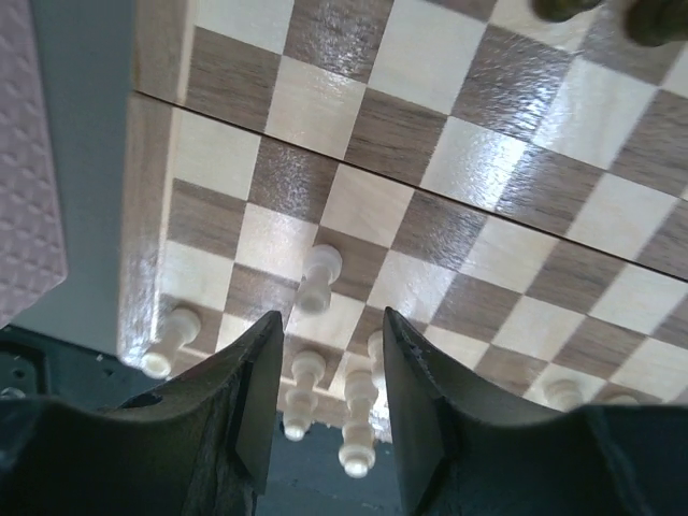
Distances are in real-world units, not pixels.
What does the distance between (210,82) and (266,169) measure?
3.6 cm

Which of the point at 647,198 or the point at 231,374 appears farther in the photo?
the point at 647,198

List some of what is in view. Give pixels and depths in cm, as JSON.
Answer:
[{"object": "pale pawn", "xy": [315, 277], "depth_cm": 16.8}, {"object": "board", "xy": [505, 129], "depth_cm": 14.8}]

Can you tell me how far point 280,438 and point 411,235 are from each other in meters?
0.18

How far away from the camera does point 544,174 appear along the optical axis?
0.505ft

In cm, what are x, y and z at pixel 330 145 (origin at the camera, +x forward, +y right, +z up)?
(15.6, -0.5, 4.3)

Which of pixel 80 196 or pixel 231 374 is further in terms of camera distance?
pixel 80 196

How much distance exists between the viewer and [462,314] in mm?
188

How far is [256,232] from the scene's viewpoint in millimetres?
177

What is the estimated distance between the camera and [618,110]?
0.14m

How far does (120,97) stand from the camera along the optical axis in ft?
0.59

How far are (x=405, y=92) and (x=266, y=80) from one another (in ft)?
0.16

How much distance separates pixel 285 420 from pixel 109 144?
14.7 centimetres

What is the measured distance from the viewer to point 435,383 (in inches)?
3.34

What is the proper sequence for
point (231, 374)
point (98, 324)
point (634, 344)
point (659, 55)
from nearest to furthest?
1. point (231, 374)
2. point (659, 55)
3. point (634, 344)
4. point (98, 324)

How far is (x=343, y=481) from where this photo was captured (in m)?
0.29

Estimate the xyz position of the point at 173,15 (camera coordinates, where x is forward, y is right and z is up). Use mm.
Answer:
(140, -57, 82)

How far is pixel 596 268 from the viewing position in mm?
171
